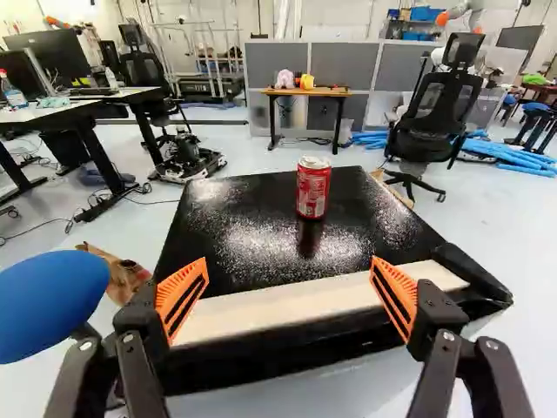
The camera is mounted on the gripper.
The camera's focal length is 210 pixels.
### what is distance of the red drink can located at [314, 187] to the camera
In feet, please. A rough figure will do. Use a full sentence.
From the viewpoint of this photo, the red drink can located at [314, 187] is 1 foot away.

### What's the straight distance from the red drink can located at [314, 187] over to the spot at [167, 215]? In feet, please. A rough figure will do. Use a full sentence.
The distance of the red drink can located at [314, 187] from the spot at [167, 215] is about 5 feet.

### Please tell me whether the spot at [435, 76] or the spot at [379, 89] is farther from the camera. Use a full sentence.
Of the pair the spot at [435, 76] and the spot at [379, 89], the one farther out is the spot at [379, 89].

